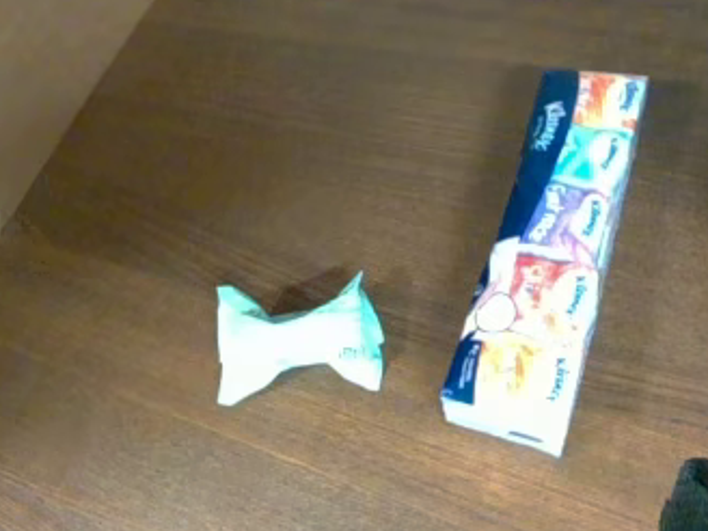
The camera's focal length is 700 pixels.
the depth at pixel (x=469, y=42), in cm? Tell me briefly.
From where the picture was taken, pixel (x=469, y=42) is about 62.9 cm away.
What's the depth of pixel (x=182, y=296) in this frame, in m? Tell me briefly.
In camera coordinates, pixel (x=182, y=296) has a depth of 0.564 m.
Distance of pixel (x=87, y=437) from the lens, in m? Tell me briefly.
Pixel (x=87, y=437) has a depth from the camera of 0.521 m.
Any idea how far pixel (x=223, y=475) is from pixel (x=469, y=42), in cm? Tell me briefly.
In the real scene, pixel (x=223, y=475) and pixel (x=469, y=42) are separated by 42.2 cm, point to point.
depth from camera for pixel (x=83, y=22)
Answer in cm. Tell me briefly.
The distance between the lens and pixel (x=83, y=22) is 68.1 cm.
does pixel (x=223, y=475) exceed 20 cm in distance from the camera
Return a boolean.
true
